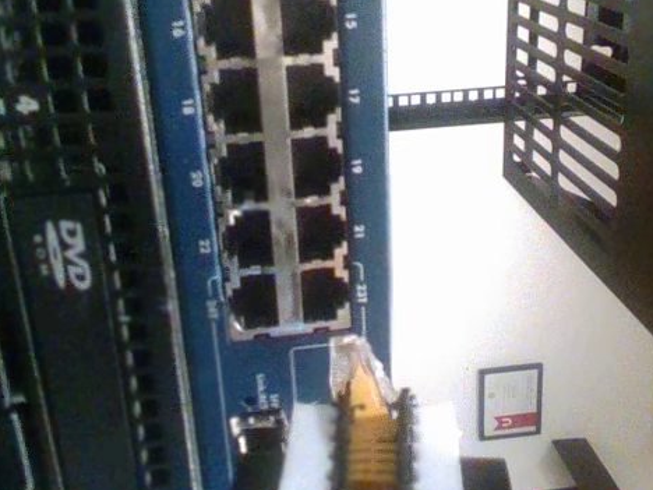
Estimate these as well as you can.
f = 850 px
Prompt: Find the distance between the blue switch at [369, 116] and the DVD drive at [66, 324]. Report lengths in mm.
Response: 68

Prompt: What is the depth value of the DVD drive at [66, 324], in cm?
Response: 16.0

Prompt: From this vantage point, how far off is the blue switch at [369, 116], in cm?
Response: 16.3

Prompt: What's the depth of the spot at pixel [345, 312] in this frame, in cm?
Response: 17.9

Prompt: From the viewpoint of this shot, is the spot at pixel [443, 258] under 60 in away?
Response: no

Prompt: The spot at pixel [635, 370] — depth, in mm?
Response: 2915

